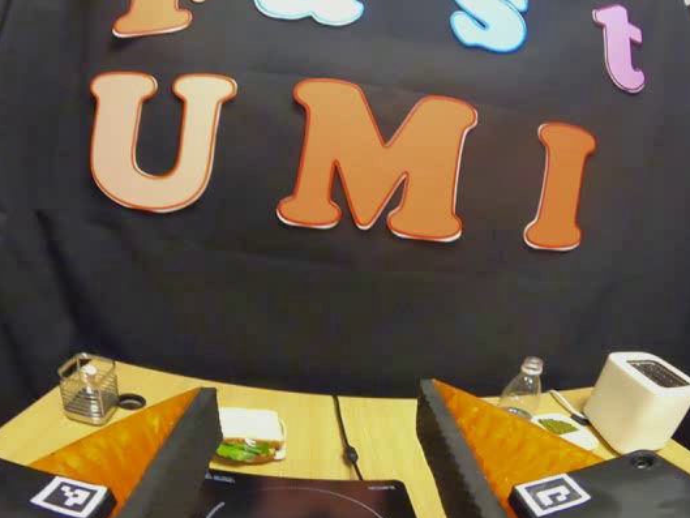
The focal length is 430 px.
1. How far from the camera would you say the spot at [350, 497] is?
The camera is 44.9 centimetres from the spot at [350, 497].
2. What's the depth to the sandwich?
Depth: 57.5 centimetres.
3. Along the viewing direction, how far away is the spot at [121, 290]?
79.9 centimetres from the camera.
